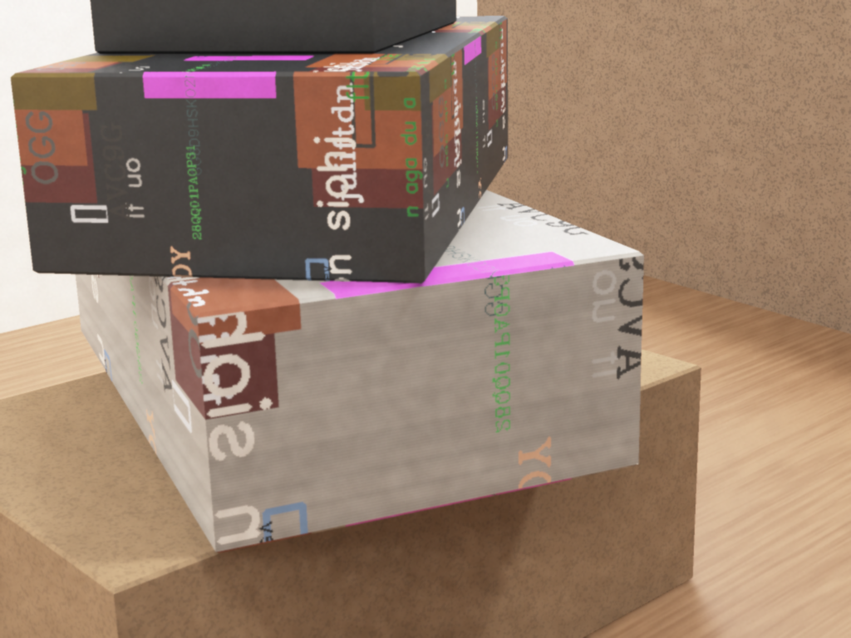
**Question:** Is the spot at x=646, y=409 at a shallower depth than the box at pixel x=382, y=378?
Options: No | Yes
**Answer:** No

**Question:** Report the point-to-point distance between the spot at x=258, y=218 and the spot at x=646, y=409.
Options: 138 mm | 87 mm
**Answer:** 138 mm

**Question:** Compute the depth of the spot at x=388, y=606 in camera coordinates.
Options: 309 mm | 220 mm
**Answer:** 309 mm

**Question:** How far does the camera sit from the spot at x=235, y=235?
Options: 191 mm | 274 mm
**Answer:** 274 mm

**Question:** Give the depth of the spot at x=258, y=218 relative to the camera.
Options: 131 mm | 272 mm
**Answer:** 272 mm

